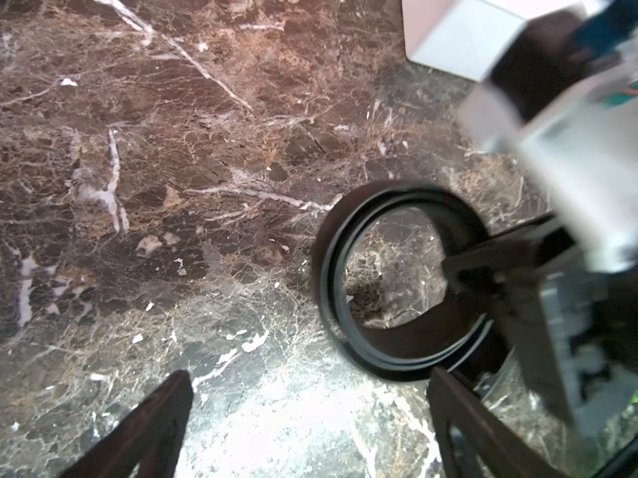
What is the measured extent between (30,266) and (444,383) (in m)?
0.231

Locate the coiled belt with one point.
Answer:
(328,269)

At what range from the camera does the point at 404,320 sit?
0.829 feet

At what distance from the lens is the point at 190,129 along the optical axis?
0.203 metres

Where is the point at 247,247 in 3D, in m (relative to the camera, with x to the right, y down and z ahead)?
(-0.057, 0.006, 0.209)

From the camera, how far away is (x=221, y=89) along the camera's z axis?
21.6 cm

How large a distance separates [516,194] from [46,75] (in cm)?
45.6

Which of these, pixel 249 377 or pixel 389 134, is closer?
pixel 249 377

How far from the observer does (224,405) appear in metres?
0.189

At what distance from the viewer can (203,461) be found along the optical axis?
0.180 meters

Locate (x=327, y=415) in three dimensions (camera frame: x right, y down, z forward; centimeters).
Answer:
(0.6, 13.0, 21.5)

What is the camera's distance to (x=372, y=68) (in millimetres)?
278

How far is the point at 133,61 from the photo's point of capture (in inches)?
7.63

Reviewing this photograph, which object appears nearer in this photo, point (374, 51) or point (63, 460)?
point (63, 460)

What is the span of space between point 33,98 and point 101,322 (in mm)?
147

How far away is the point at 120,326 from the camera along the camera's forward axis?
172 mm

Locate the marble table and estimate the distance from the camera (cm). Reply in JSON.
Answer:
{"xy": [138, 207], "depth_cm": 18.4}

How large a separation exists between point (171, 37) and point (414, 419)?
36.2 cm

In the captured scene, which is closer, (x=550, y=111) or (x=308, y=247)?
(x=550, y=111)
